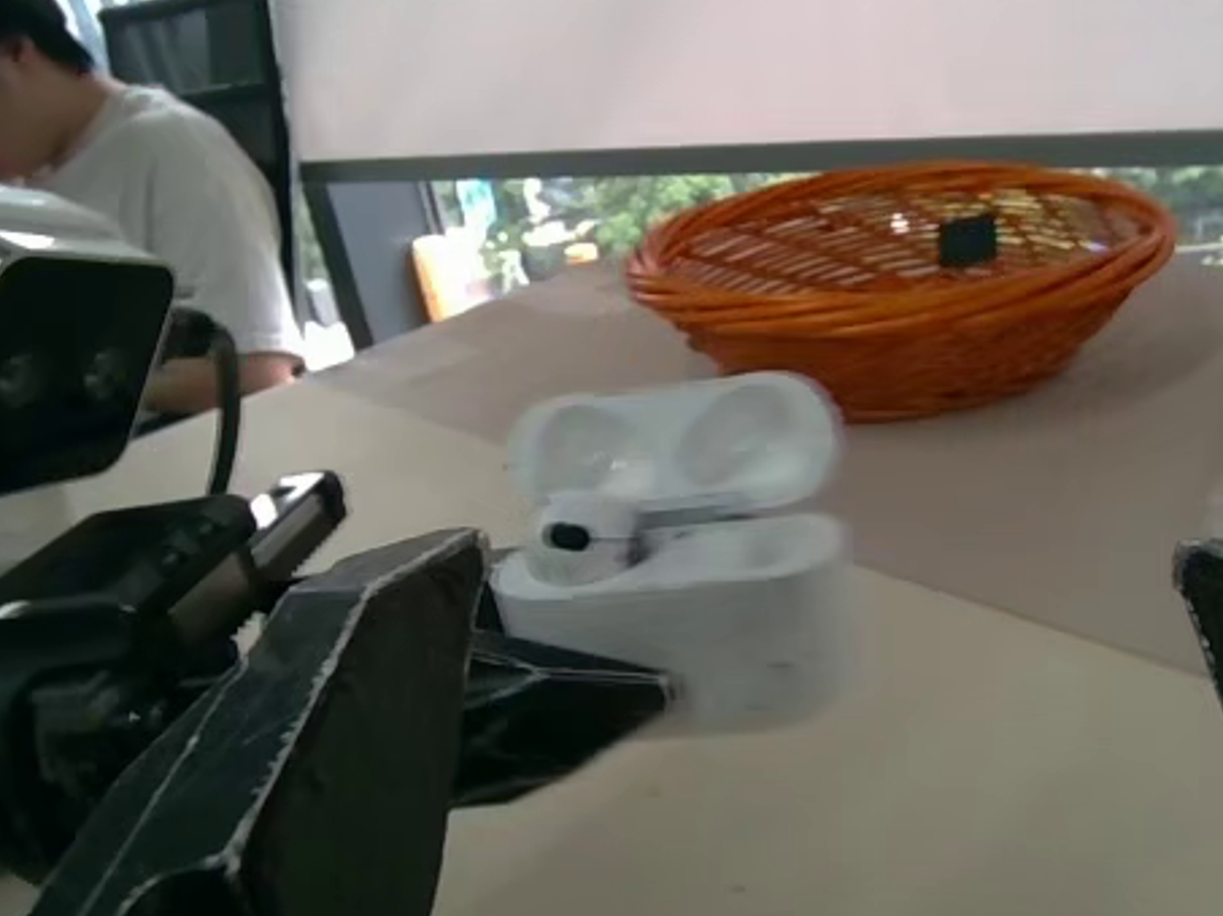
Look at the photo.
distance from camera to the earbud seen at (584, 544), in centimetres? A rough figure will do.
Somewhere near 17 cm.
